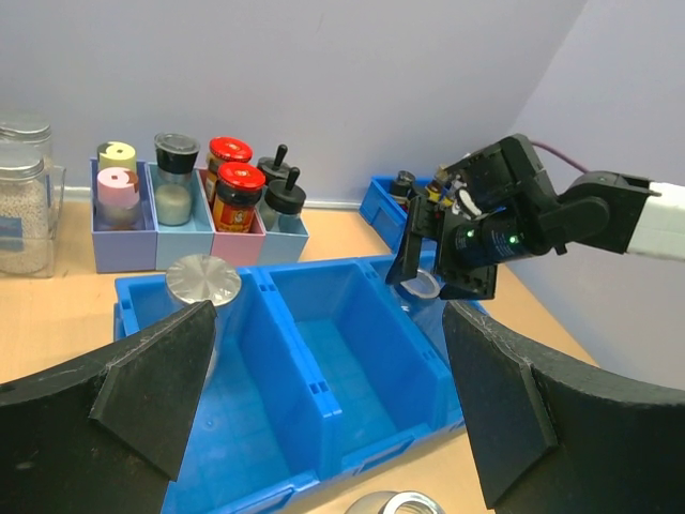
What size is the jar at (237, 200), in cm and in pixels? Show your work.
Actual span ≈ 9.9 cm
Endpoints: (232, 231), (244, 163)
Span in pixels = √((244 − 232)² + (231 − 163)²) = 69 px
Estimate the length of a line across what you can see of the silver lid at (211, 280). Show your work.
Actual span ≈ 6.7 cm
Endpoints: (166, 276), (241, 284)
Span in pixels = √((241 − 166)² + (284 − 276)²) = 75 px
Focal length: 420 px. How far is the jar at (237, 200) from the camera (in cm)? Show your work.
Distance from the camera = focal length × actual span / span in pixels = 420 × 9.9 / 69 = 60.3 cm
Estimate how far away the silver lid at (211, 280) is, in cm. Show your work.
Distance from the camera = focal length × actual span / span in pixels = 420 × 6.7 / 75 = 37.5 cm
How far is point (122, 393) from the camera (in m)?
0.089
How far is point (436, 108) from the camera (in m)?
0.830
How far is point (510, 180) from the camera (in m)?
0.402
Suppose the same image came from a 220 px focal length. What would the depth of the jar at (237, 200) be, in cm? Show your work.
Distance from the camera = focal length × actual span / span in pixels = 220 × 9.9 / 69 = 31.6 cm
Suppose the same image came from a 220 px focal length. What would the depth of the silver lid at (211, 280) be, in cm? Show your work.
Distance from the camera = focal length × actual span / span in pixels = 220 × 6.7 / 75 = 19.7 cm
